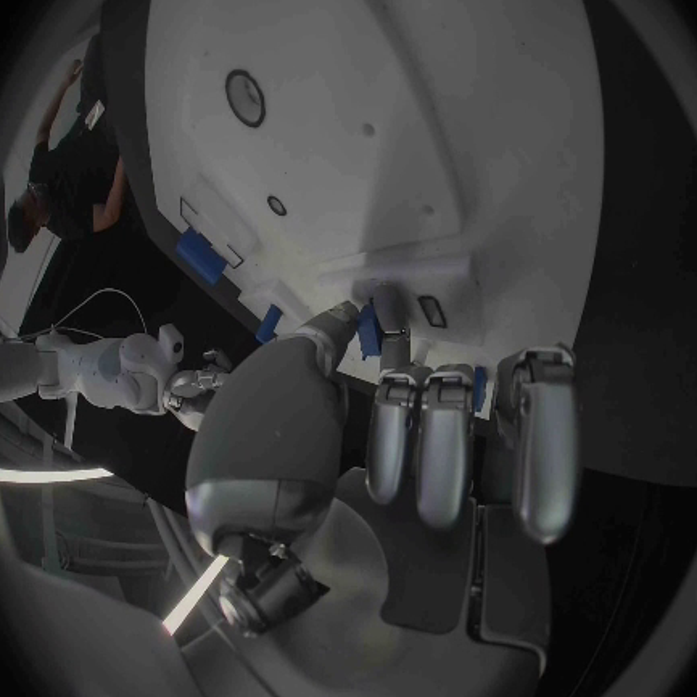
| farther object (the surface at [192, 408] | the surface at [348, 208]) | the surface at [192, 408] |
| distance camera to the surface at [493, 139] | 0.043 metres |
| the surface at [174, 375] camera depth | 0.324 metres |
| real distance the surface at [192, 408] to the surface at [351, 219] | 0.410 metres |
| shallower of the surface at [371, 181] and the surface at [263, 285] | the surface at [371, 181] |
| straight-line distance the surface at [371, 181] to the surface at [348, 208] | 0.018 metres |
